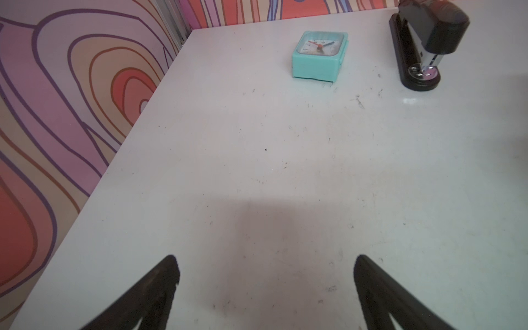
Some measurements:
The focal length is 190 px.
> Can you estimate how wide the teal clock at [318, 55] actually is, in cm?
6.1 cm
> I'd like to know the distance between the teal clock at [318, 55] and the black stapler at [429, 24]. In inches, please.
4.2 in
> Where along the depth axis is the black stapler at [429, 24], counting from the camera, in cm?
18.2 cm
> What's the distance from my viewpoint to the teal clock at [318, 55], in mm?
224 mm
